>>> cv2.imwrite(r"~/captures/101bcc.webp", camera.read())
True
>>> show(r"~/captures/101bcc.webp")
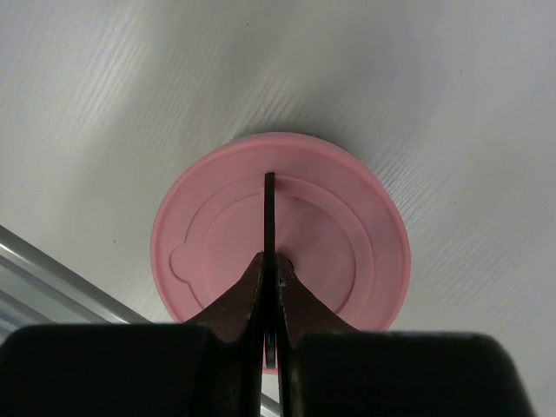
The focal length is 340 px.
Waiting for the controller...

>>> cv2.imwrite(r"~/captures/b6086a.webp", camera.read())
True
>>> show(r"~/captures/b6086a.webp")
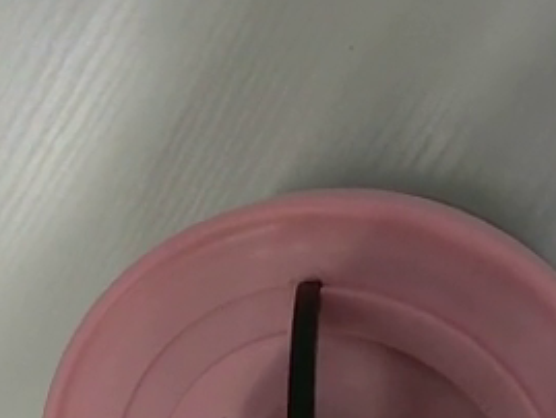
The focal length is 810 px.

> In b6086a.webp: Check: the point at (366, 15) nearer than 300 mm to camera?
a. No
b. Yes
b
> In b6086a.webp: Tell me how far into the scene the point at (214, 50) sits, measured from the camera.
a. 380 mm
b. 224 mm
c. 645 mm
b
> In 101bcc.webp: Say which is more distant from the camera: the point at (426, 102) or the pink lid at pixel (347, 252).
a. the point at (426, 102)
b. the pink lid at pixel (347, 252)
a
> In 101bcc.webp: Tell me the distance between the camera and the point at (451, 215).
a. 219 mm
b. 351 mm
a
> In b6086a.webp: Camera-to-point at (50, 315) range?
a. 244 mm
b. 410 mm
a
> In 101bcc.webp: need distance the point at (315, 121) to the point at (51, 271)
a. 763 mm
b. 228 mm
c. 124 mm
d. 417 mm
b
